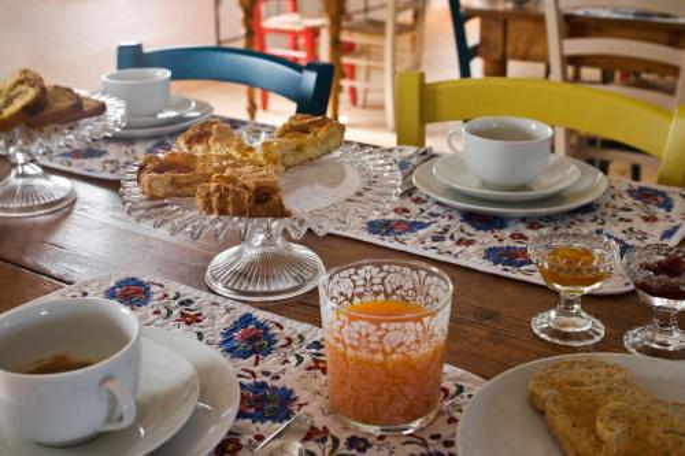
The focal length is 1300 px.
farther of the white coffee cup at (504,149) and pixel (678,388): the white coffee cup at (504,149)
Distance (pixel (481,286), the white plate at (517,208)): 143mm
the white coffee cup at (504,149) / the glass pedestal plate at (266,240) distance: 242mm
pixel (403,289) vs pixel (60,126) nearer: pixel (403,289)
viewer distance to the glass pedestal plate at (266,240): 1154mm
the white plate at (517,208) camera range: 1211mm
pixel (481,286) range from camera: 1094mm
